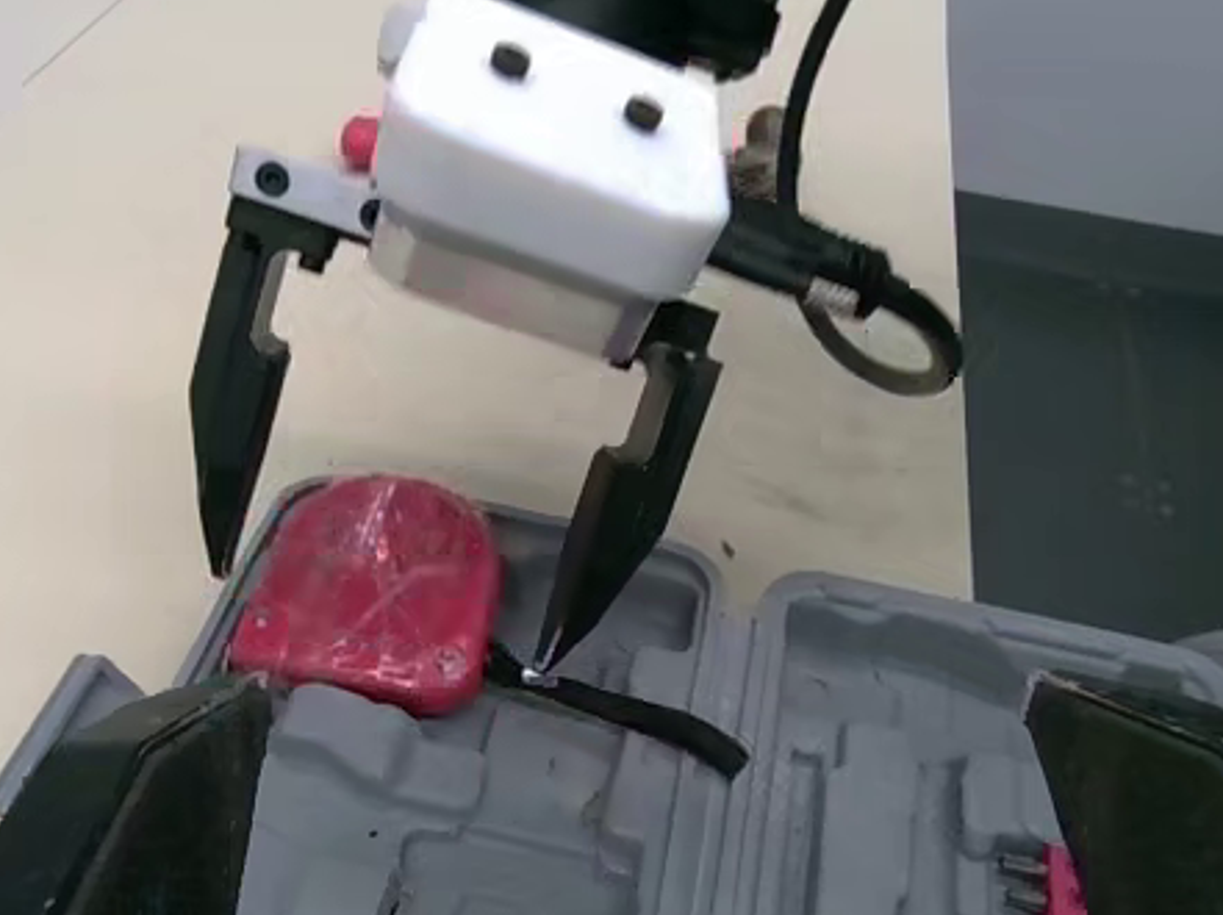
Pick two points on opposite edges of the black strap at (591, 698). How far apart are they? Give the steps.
Real size ≈ 6.6 cm
Edges: (488, 657), (748, 761)
Size in pixels = √((748 − 488)² + (761 − 657)²) = 280 px
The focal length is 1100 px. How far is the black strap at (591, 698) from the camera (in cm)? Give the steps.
Depth = focal length × real size ÷ size in pixels = 1100 × 6.6 ÷ 280 = 25.9 cm
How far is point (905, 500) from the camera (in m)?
0.326
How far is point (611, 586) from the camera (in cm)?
23.6
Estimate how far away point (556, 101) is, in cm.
16.0
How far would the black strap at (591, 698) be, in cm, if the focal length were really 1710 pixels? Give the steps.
Depth = focal length × real size ÷ size in pixels = 1710 × 6.6 ÷ 280 = 40.3 cm
